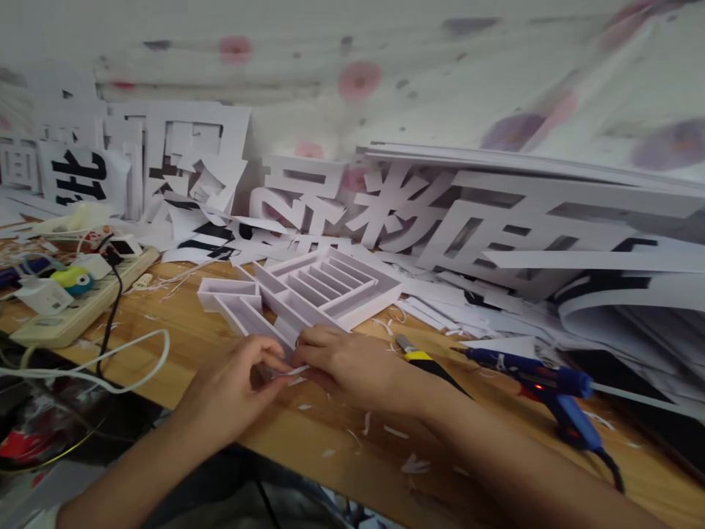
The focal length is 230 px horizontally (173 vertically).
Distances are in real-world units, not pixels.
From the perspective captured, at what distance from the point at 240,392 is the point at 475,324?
1.261 ft

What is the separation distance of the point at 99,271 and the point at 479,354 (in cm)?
58.5

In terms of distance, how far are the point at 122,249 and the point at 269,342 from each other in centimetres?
41.7

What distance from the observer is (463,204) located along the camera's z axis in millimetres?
472

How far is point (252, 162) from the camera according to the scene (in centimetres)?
54.3

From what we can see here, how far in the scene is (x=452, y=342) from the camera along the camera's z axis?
15.72 inches

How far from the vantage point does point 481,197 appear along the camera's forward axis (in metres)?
0.507

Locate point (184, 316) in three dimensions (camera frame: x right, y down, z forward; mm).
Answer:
(-259, 110, 314)

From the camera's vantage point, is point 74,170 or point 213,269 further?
point 74,170

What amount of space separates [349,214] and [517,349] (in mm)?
478

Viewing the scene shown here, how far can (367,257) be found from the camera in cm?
58.9

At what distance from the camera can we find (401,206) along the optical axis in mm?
553

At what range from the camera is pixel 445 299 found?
1.556 feet

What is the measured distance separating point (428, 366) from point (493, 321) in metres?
0.175

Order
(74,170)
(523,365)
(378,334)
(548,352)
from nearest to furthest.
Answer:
(523,365)
(378,334)
(548,352)
(74,170)

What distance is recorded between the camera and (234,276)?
1.410ft

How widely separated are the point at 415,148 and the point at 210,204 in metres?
0.448

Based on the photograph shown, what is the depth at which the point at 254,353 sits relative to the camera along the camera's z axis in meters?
0.188

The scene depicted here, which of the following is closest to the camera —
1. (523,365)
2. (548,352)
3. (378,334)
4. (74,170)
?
(523,365)

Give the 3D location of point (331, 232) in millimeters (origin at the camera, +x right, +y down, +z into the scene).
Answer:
(-65, -126, 699)

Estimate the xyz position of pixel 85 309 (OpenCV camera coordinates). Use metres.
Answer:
(-0.377, 0.086, 0.251)

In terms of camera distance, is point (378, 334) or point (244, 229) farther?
point (244, 229)
